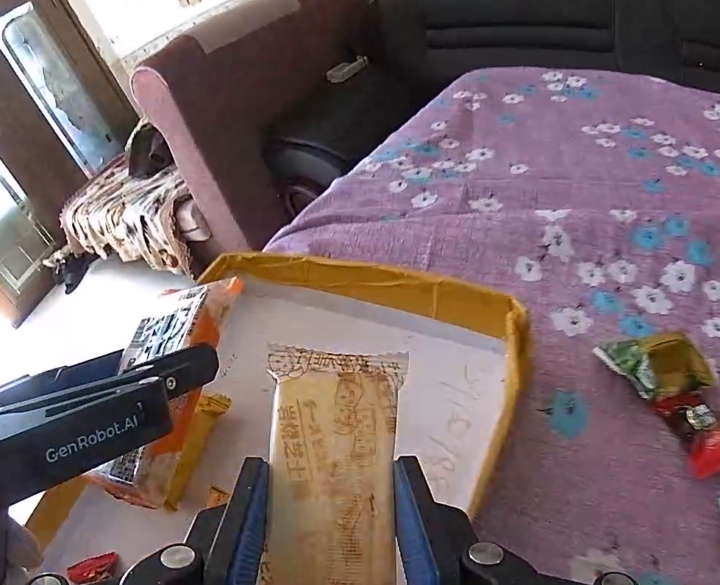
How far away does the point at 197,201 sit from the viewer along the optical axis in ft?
4.691

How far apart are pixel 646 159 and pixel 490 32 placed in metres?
1.124

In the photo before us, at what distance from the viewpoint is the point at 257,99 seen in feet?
4.239

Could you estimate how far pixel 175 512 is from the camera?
0.750 feet

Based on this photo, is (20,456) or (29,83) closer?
(20,456)

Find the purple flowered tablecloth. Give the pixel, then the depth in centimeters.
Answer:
(646, 216), 27.4 centimeters

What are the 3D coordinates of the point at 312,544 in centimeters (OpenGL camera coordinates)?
(-1.1, -6.1, -9.8)

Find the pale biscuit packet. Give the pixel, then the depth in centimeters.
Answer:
(337, 496), 10.6 centimeters

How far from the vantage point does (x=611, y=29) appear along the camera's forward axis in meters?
1.002

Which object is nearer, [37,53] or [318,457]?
[318,457]

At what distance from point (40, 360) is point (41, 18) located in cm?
234.7

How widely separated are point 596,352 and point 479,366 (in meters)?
0.070

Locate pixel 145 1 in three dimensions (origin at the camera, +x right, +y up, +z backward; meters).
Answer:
(-1.227, 1.829, -2.110)

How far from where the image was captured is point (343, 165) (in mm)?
1253

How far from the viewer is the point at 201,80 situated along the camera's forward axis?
112.6 centimetres

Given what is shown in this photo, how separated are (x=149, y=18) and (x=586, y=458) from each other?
3048 mm

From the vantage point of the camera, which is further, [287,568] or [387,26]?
[387,26]

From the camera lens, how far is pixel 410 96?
4.726 feet

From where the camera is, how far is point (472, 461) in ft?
0.709
